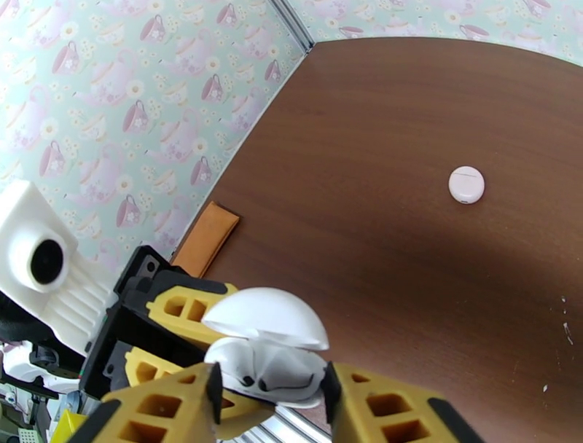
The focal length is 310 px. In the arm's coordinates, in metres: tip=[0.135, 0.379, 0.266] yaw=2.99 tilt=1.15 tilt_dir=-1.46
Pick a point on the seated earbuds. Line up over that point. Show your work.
Seated earbuds: at (274, 371)
Going straight down, the gripper lands at: (290, 376)
Offset right in the picture ~ -0.004 m
Offset up in the picture ~ 0.001 m
Picture right, in the arm's axes = (cos(yaw), sin(yaw)) = (cos(2.99), sin(2.99)) = (-0.989, 0.151)
Picture up, in the arm's axes = (-sin(yaw), cos(yaw)) = (-0.151, -0.989)
Move = offset right * picture right + offset up * picture up = -0.004 * (-0.989, 0.151) + 0.001 * (-0.151, -0.989) = (0.004, -0.002) m
Goal = tip + move = (0.135, 0.379) + (0.004, -0.002) = (0.139, 0.377) m
Distance to move = sqrt(0.004**2 + (-0.002)**2) = 0.004 m
Lined up already (within 0.02 m)? 0.004 < 0.02, so yes
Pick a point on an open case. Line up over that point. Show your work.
Open case: at (266, 321)
Going straight down, the gripper lands at: (290, 376)
Offset right in the picture ~ -0.004 m
Offset up in the picture ~ 0.018 m
Picture right, in the arm's axes = (cos(yaw), sin(yaw)) = (cos(2.99), sin(2.99)) = (-0.989, 0.151)
Picture up, in the arm's axes = (-sin(yaw), cos(yaw)) = (-0.151, -0.989)
Move = offset right * picture right + offset up * picture up = -0.004 * (-0.989, 0.151) + 0.018 * (-0.151, -0.989) = (0.001, -0.018) m
Goal = tip + move = (0.135, 0.379) + (0.001, -0.018) = (0.136, 0.361) m
Distance to move = sqrt(0.001**2 + (-0.018)**2) = 0.018 m
Lined up already (within 0.02 m)? 0.018 < 0.02, so yes
